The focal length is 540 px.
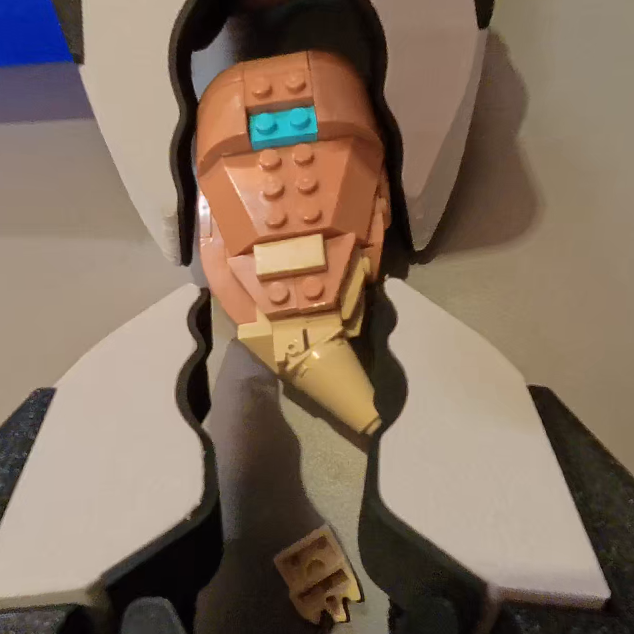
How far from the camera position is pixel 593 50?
0.172 meters

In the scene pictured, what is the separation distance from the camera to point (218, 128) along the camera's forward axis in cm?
12.9

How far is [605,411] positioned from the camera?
0.135 m

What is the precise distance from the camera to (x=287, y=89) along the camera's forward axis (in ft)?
0.420

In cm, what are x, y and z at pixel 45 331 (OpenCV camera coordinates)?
(-9.4, 0.6, 18.0)

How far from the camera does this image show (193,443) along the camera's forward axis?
0.263 ft

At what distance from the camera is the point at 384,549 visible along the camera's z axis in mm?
72

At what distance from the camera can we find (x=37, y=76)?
226mm

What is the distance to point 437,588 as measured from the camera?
0.067m

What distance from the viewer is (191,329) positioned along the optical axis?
0.107 meters
